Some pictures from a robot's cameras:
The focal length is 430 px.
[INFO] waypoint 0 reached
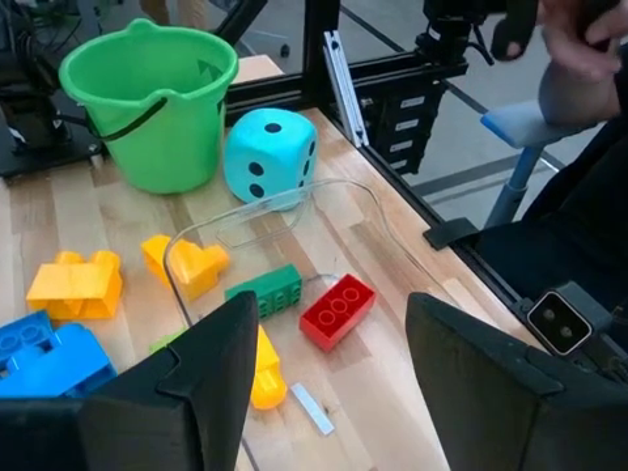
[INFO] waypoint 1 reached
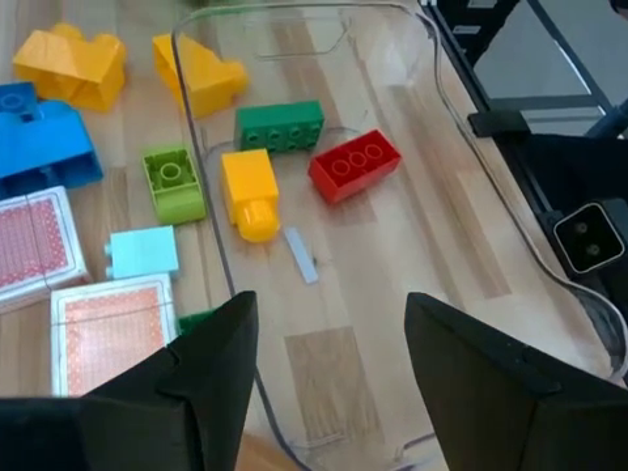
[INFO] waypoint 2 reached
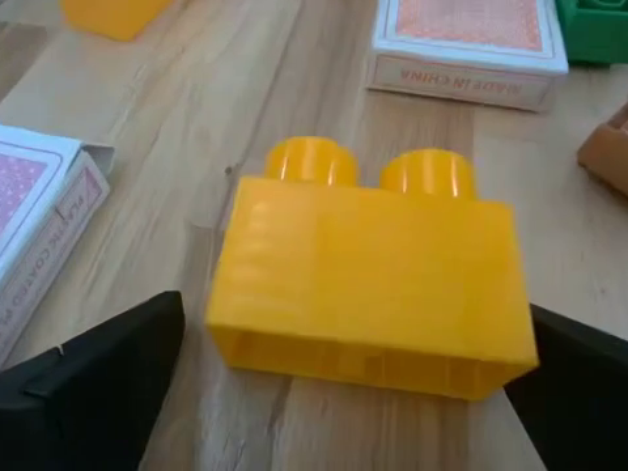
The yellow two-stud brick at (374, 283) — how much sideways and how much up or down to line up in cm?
0.5 cm to the right, then 1.9 cm up
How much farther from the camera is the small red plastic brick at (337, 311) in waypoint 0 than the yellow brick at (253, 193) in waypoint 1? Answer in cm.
7.5 cm
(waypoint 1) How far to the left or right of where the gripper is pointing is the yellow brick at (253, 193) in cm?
4.0 cm to the left
